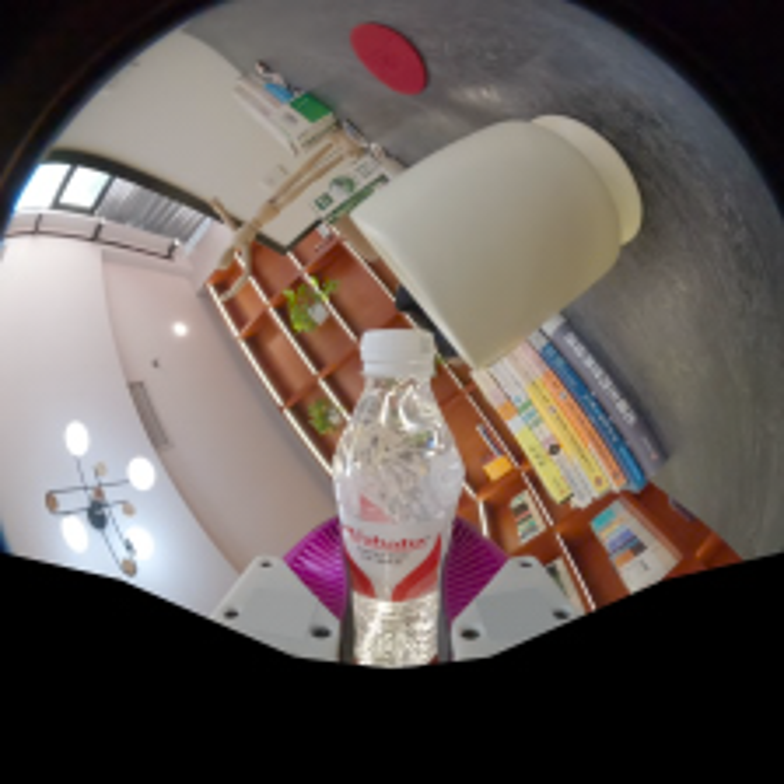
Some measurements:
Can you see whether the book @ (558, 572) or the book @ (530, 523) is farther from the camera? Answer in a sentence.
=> The book @ (530, 523) is more distant.
